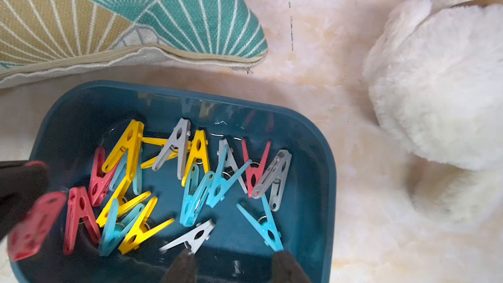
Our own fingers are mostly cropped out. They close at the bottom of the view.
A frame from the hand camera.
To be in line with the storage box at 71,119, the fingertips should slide 15 cm to the left.
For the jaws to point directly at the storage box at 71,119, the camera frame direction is up.
